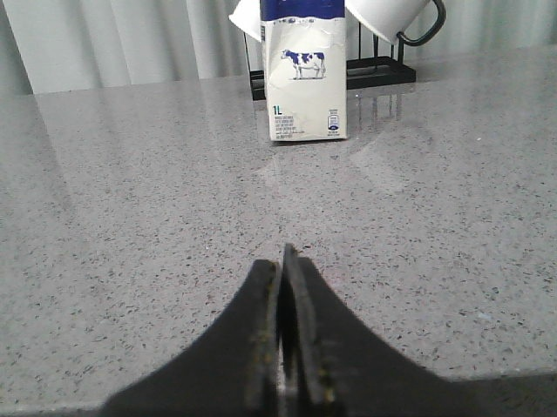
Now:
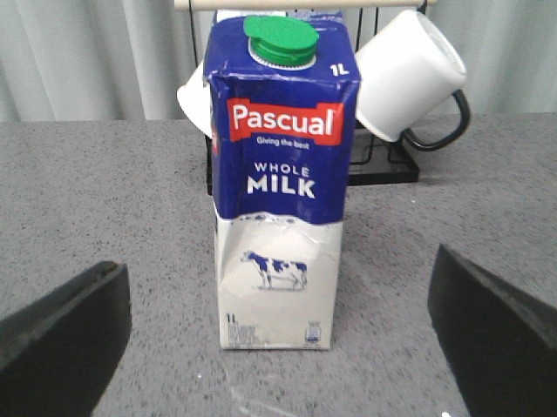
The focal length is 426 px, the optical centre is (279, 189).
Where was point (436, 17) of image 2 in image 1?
out of view
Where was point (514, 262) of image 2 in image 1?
[486, 102]
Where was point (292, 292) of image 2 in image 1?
[316, 81]
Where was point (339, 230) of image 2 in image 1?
[342, 24]
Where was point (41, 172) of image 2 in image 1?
[128, 103]
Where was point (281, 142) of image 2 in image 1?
out of view
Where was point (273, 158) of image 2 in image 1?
out of view
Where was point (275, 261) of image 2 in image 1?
[303, 55]
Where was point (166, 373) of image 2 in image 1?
[235, 155]
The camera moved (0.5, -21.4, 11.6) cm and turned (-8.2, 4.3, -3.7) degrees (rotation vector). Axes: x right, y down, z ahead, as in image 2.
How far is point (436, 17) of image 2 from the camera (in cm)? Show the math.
Match in image 1: out of view, so can't triangulate
Estimated depth ≈ 57.8 cm
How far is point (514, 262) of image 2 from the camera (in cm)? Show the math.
Match in image 1: (486, 102)
Lens distortion: small
With the camera's turn undone = (486, 102) rotated by (8.2, -4.3, 3.7) degrees = (462, 53)
Disparity in y = 53 − 262 = -209 px
Pixels from centre = 53 − 189 = -136 px
Depth = (focal length × move down − pixels from centre × move ahead) / disparity = (426 × (-21.4) − (-136) × 11.6) / (-209) = (-9116.4 − (-1577.6)) / (-209) = -7538.8 / (-209) = 36.1 cm
